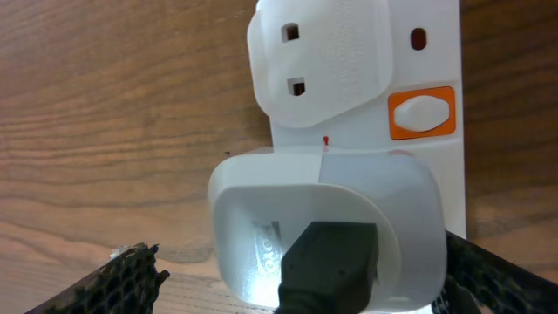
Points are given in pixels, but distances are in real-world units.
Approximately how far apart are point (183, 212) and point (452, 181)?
131 millimetres

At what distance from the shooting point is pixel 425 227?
0.216ft

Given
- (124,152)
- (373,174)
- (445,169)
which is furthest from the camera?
(124,152)

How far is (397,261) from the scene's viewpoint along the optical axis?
2.58 inches

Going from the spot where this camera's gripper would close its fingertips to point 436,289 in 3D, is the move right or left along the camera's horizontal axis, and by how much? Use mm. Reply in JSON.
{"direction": "right", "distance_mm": 40}

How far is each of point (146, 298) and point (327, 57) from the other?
93 millimetres

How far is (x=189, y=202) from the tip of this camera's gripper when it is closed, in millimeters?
78

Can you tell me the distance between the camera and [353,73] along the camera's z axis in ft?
0.287

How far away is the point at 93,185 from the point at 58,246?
2.78 inches

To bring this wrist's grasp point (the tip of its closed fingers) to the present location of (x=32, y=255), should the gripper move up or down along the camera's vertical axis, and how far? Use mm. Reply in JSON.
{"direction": "down", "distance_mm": 45}

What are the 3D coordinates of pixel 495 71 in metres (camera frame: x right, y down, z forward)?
(0.076, -0.029, 0.098)

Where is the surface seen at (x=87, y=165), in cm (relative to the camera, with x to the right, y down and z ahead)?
(-12.1, 0.6, 17.9)

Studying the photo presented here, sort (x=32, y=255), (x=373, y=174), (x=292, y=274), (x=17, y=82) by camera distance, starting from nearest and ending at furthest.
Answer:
(x=292, y=274), (x=373, y=174), (x=17, y=82), (x=32, y=255)

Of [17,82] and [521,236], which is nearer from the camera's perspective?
[521,236]

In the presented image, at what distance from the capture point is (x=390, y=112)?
89mm

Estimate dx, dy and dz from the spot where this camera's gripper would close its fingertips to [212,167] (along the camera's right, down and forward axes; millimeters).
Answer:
(-33, -29, 52)

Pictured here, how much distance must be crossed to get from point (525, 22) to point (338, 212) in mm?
92

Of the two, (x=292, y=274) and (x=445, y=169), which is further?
(x=445, y=169)

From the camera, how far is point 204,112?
142 mm

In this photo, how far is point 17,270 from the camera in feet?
0.773

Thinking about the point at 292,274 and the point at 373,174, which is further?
the point at 373,174

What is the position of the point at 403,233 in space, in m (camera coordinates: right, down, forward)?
(0.029, 0.018, 0.065)

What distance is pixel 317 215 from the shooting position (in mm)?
70

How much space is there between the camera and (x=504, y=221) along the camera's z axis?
0.106m

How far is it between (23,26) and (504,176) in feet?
0.879

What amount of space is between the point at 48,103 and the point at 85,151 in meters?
0.041

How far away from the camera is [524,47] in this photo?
9.4 centimetres
